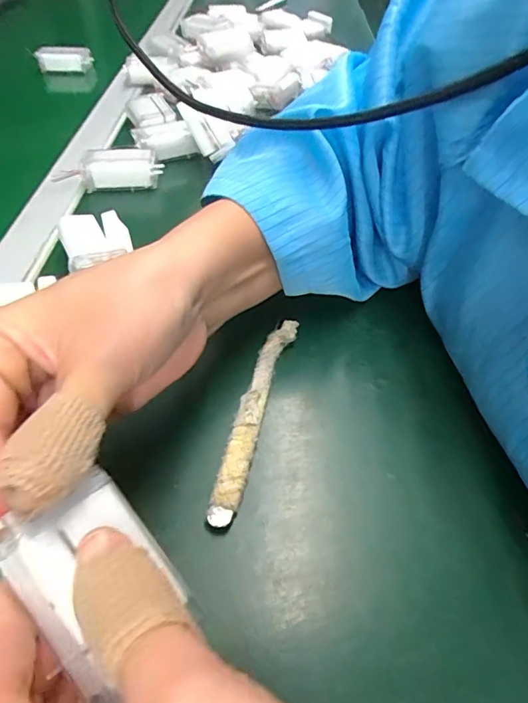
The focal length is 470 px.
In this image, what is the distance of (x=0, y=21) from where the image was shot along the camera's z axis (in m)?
0.833

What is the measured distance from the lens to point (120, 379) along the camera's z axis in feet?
0.522

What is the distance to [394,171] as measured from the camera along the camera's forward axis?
246 millimetres

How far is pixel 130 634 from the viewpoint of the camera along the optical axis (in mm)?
109

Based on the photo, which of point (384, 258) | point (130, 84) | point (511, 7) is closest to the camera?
point (511, 7)

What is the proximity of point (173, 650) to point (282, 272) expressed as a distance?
0.592 feet

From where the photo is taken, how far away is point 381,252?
29.4 centimetres

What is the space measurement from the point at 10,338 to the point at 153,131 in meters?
0.325

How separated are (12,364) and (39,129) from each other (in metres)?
0.923

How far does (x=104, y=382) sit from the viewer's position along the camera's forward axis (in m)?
0.155

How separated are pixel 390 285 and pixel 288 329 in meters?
0.078

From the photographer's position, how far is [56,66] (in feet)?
1.996

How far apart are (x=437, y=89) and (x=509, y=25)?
0.031 metres

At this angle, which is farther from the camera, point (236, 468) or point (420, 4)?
point (420, 4)

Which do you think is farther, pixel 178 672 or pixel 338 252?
pixel 338 252

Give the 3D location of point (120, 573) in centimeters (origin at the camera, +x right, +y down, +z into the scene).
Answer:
(-3.7, 5.8, 12.1)

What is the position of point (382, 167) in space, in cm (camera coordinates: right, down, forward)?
(6.3, -9.8, 24.8)

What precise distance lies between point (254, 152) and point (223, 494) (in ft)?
0.630

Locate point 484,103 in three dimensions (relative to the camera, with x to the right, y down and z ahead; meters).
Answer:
(0.089, -0.100, 0.189)

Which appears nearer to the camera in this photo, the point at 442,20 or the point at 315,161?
the point at 442,20

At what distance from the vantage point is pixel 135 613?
112 millimetres

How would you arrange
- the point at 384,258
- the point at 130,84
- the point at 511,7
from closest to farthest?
the point at 511,7 → the point at 384,258 → the point at 130,84

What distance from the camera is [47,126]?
35.45 inches
